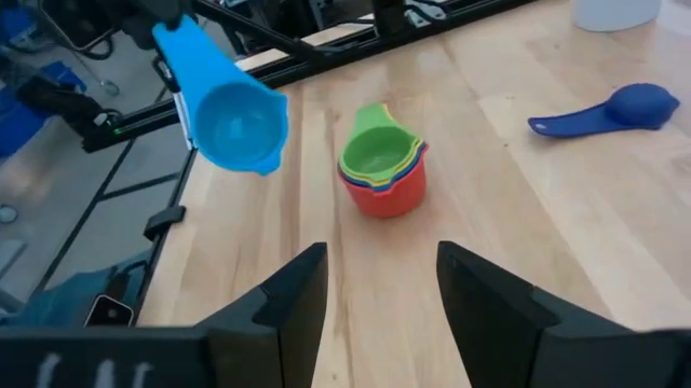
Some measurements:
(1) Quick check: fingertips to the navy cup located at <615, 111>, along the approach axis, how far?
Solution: It's 24.7 centimeters.
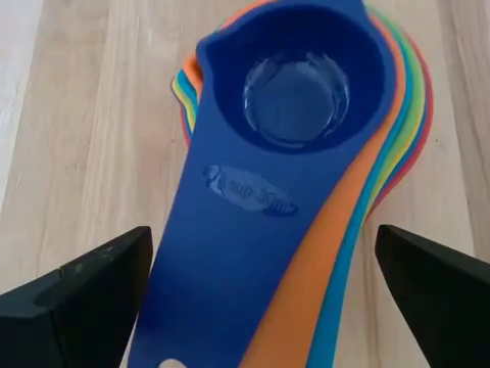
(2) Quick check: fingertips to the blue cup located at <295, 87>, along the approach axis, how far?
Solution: It's 2.0 centimeters.
